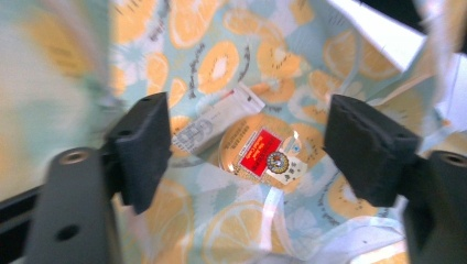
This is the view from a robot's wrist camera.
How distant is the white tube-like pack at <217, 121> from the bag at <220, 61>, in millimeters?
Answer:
About 55 millimeters
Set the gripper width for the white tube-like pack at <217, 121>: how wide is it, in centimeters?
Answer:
About 2.8 centimeters
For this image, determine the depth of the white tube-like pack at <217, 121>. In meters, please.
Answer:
About 0.210 meters
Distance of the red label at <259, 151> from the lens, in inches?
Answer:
About 7.8 inches
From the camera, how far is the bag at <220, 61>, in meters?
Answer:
About 0.215 meters
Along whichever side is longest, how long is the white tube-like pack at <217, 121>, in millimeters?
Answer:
About 89 millimeters
